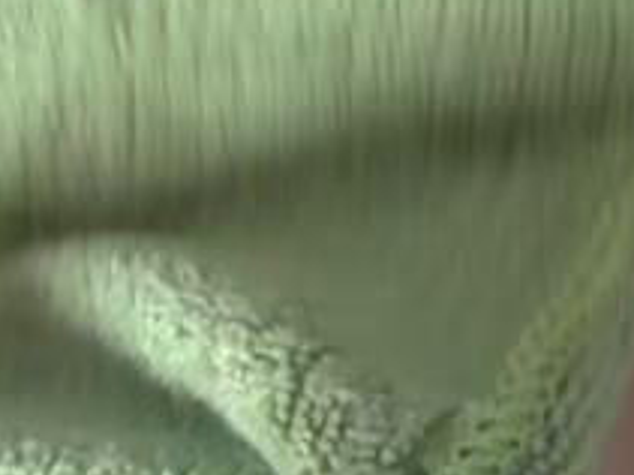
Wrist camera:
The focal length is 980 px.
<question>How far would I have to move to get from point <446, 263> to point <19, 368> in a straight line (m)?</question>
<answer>around 0.074 meters</answer>
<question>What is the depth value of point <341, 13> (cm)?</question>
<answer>around 16.9 centimeters</answer>
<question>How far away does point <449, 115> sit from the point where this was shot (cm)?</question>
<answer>around 16.5 centimeters</answer>
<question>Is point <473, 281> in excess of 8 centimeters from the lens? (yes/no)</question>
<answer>yes</answer>
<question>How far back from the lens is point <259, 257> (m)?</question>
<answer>around 0.157 meters</answer>
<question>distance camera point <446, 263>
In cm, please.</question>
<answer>around 15.0 centimeters</answer>
